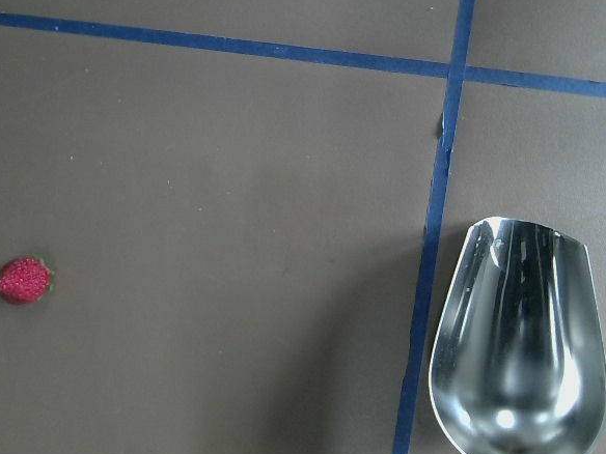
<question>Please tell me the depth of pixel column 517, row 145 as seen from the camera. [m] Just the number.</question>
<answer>0.309</answer>
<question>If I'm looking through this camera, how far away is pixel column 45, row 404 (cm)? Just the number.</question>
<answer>33.7</answer>
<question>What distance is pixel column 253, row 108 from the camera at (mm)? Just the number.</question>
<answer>329</answer>
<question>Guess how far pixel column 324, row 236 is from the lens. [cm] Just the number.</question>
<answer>32.1</answer>
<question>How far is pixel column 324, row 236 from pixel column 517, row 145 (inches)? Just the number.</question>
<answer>5.5</answer>
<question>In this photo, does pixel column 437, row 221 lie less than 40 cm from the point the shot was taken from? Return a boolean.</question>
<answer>true</answer>
